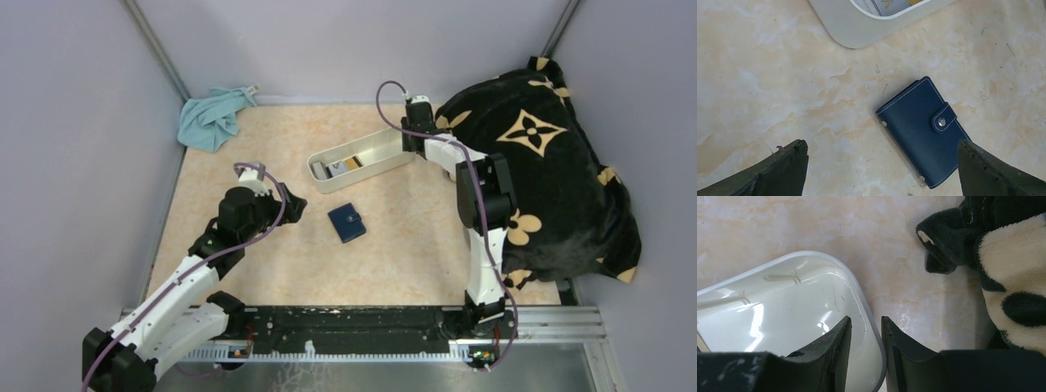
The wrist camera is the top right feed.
the card holder near (922, 131) left or right of hand: Right
tool tip to the card holder near (922, 131) along axis: 108 mm
